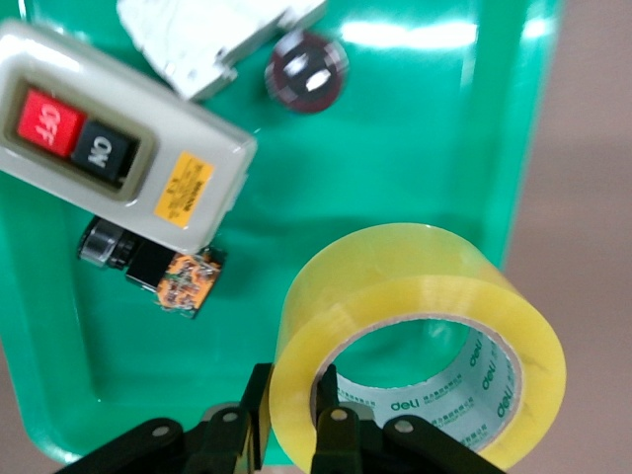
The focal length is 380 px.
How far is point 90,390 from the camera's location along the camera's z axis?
24.2cm

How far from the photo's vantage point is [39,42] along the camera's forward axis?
0.136m

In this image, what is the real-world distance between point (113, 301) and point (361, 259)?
16.3cm

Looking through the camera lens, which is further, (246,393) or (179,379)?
(179,379)

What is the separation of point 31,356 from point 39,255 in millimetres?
57

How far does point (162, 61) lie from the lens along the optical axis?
154mm

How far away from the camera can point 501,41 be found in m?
0.177

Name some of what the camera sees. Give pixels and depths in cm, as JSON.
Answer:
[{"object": "tape", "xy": [414, 340], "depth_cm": 24.3}]

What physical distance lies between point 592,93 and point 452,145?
79mm

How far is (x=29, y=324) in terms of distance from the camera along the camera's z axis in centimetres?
19.9

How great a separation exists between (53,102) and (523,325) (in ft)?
0.611

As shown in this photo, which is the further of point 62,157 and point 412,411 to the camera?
point 412,411

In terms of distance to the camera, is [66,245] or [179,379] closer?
[66,245]

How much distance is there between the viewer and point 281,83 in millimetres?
143

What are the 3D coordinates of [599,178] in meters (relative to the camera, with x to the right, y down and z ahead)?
(0.161, -0.036, 0.218)

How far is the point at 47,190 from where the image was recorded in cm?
15.2

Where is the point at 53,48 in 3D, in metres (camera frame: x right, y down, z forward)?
(-0.095, -0.069, 0.136)

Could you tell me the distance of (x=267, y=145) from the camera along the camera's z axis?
19.9 centimetres
